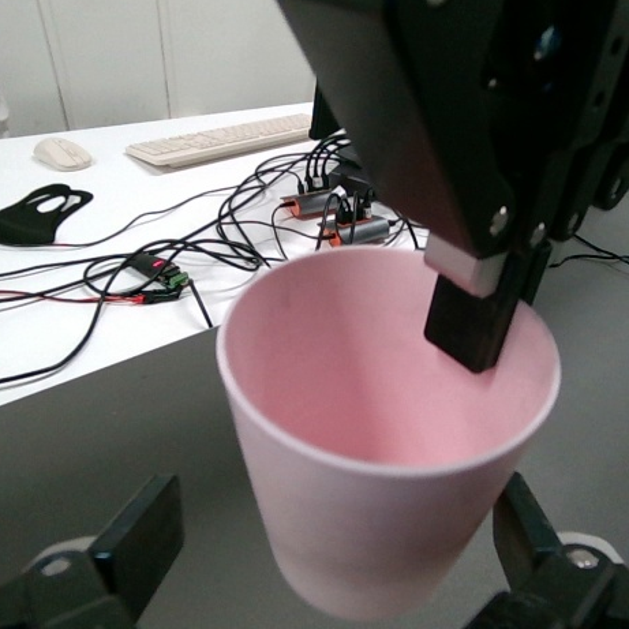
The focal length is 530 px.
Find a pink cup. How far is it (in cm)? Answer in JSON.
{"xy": [384, 450], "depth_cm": 19.7}
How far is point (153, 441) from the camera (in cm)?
47.1
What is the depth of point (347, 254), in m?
0.170
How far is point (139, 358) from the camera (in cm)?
55.2
